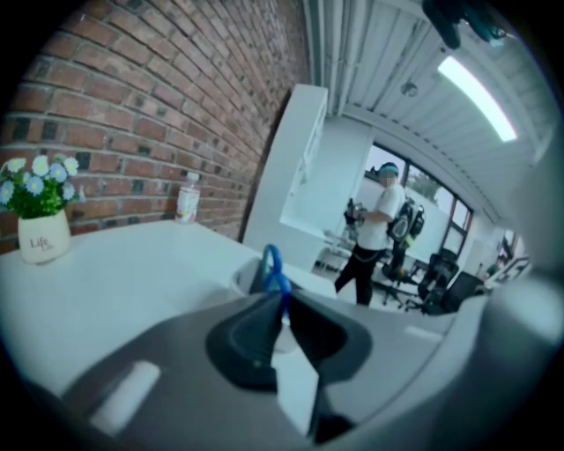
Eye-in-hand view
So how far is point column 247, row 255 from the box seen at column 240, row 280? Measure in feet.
0.7
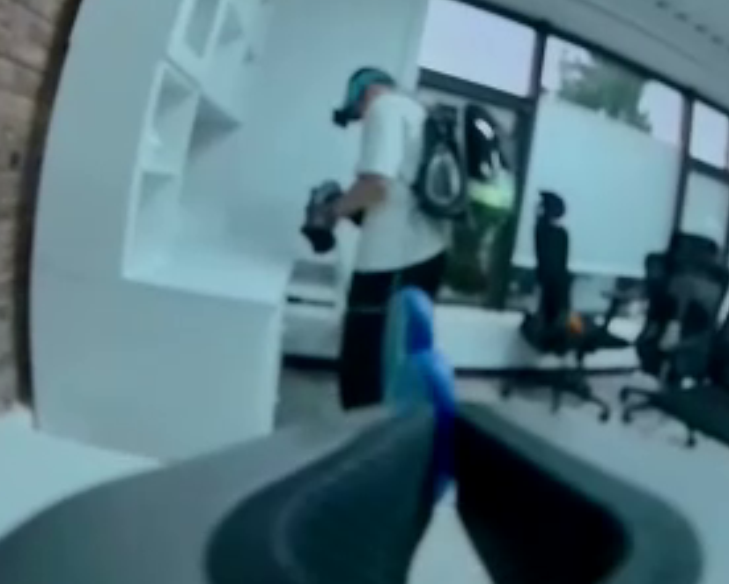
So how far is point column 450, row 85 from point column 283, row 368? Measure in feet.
6.6
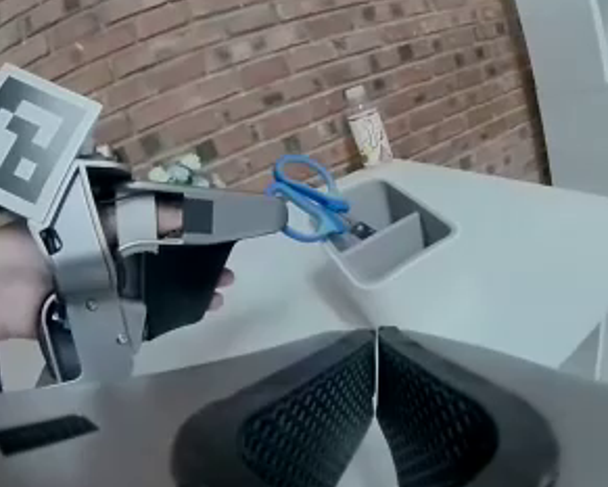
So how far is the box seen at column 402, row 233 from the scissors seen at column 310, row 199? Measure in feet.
0.3
